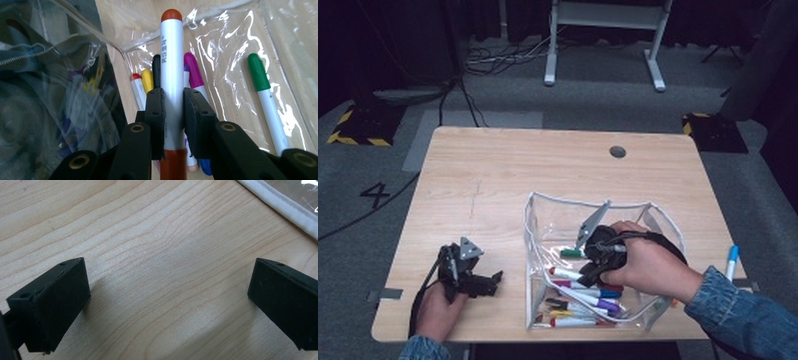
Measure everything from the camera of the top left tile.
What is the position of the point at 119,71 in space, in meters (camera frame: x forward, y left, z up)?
(0.233, 0.056, 0.026)

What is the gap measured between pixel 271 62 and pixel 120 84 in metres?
0.202

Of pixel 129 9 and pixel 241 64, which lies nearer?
pixel 241 64

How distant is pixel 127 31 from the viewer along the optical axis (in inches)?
9.32

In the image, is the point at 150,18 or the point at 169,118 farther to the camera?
the point at 150,18

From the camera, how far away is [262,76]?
19.5cm

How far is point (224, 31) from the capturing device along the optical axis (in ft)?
0.715

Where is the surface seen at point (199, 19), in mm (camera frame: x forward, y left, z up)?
(223, -56, 96)

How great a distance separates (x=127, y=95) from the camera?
0.754ft

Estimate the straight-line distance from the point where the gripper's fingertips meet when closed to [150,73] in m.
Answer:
0.109

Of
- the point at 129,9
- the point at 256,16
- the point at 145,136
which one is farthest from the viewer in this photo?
the point at 129,9

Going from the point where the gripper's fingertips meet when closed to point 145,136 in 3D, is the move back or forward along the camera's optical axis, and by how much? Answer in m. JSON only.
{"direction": "back", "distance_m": 0.046}

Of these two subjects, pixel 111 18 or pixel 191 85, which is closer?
pixel 191 85

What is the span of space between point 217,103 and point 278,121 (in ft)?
0.233

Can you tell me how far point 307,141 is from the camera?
19.7cm

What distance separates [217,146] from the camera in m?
0.067

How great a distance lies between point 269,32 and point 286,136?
13.1cm

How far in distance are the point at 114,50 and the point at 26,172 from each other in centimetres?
19.5

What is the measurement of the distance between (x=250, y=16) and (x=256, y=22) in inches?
0.44

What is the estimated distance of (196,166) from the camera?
8.06 inches

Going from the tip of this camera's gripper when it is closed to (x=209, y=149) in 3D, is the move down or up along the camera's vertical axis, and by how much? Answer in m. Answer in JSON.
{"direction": "down", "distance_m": 0.022}

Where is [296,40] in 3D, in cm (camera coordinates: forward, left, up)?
(20.5, -17.4, 6.2)

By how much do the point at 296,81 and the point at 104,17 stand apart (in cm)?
27.5

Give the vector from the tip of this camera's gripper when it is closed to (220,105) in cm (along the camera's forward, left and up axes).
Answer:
(10.1, -7.3, -1.4)

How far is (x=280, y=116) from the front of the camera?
0.664 ft

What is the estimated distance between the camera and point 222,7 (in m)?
0.218

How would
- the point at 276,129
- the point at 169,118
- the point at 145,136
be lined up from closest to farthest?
the point at 145,136 → the point at 169,118 → the point at 276,129
